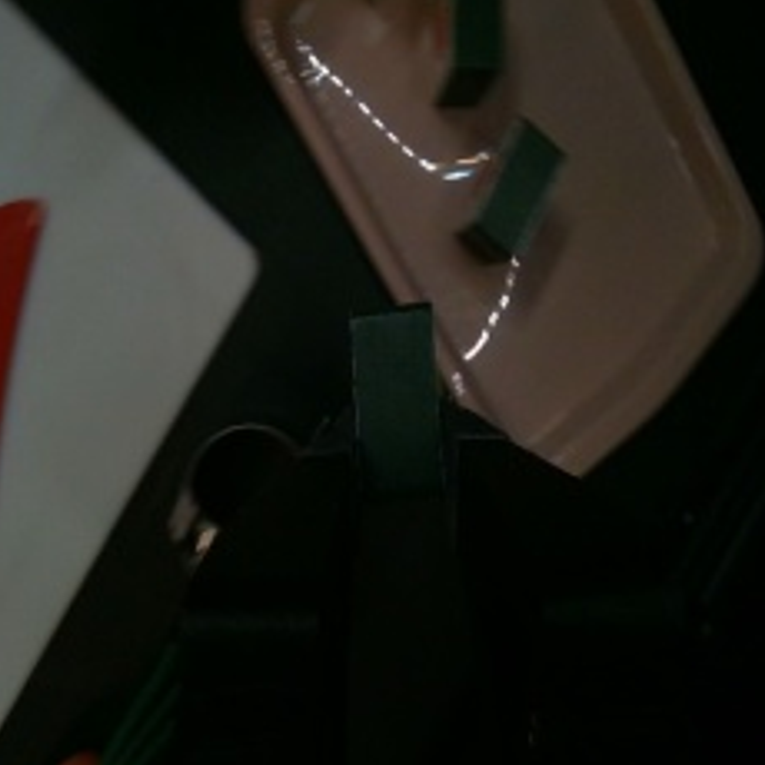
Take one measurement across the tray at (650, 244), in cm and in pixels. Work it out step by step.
Real span ≈ 15.6 cm
Edges: (364, 245), (681, 64)
Span in pixels = √((681 − 364)² + (245 − 64)²) = 365 px
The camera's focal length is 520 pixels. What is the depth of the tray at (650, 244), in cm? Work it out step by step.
Distance = focal length × real span ÷ span in pixels = 520 × 15.6 ÷ 365 = 22.2 cm
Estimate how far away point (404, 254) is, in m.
0.233
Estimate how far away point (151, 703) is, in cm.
21.5
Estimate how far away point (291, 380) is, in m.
0.232
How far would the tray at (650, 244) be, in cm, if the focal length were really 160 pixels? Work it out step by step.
Distance = focal length × real span ÷ span in pixels = 160 × 15.6 ÷ 365 = 6.8 cm
